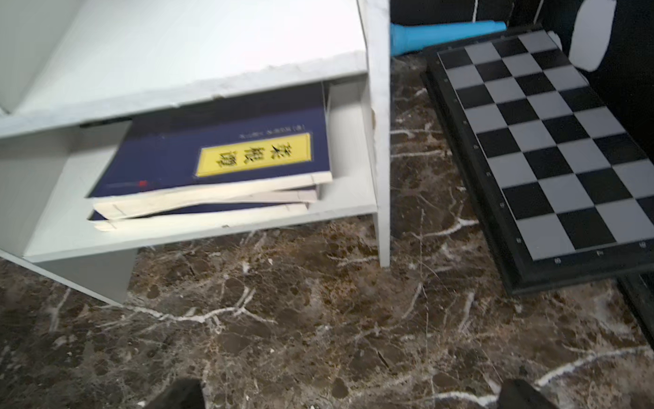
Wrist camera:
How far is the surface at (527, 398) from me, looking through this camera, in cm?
7.5 centimetres
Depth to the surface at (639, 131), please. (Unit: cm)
35.7 centimetres
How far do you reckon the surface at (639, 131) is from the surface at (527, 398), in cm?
44.8 centimetres
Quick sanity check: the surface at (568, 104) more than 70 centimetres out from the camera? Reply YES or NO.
NO
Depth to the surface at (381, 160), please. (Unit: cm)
21.5 centimetres
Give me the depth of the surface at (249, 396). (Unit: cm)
30.8 centimetres
